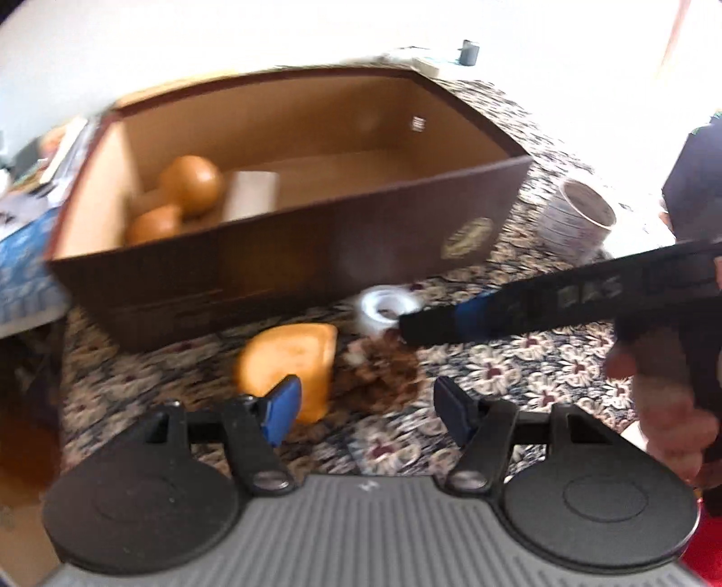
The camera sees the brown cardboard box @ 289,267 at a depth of 7.3 in.
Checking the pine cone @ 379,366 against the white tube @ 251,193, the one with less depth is the pine cone.
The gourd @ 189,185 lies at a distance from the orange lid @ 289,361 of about 7.1 in.
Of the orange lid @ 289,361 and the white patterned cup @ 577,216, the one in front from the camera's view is the orange lid.
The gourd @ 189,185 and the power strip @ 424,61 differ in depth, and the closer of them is the gourd.
